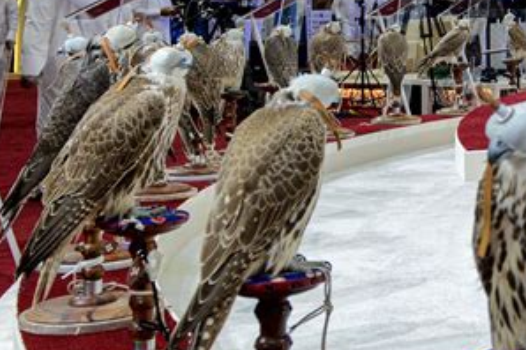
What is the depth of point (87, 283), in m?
2.20
